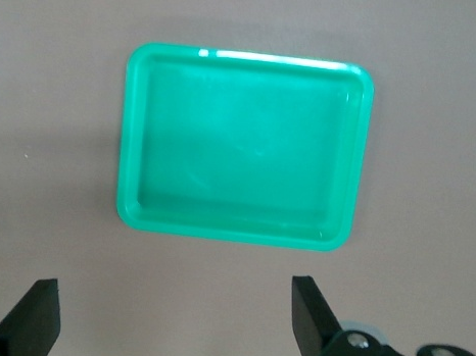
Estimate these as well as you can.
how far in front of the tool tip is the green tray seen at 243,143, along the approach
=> Around 16 inches.
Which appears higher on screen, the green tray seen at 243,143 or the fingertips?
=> The green tray seen at 243,143.
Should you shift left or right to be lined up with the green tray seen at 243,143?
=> Right.
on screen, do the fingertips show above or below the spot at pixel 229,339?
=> Above.
